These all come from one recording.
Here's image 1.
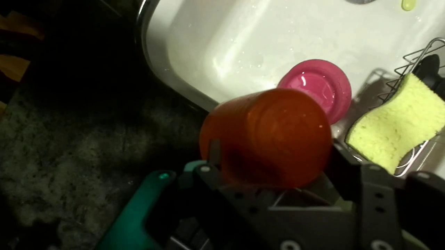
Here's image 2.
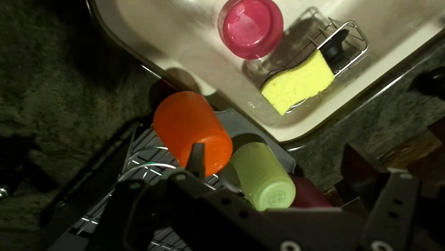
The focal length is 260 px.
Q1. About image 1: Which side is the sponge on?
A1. Right

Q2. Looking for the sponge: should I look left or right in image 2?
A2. Right

